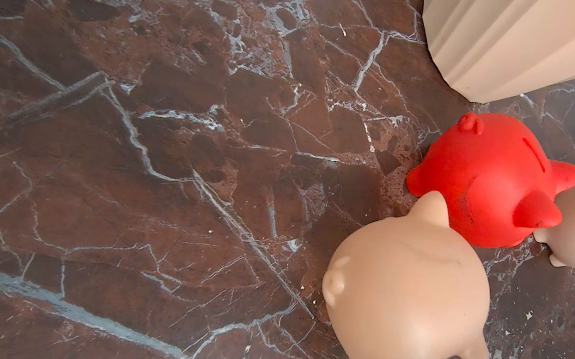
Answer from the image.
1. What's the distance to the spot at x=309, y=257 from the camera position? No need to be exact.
about 26 cm
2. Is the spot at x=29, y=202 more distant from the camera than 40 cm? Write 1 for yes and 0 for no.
0
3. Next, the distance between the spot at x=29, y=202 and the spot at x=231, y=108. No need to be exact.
about 14 cm
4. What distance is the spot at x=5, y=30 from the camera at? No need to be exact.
about 21 cm
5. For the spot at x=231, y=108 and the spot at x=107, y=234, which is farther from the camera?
the spot at x=231, y=108
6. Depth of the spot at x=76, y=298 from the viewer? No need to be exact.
about 20 cm
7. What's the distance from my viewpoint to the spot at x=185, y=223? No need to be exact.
about 23 cm
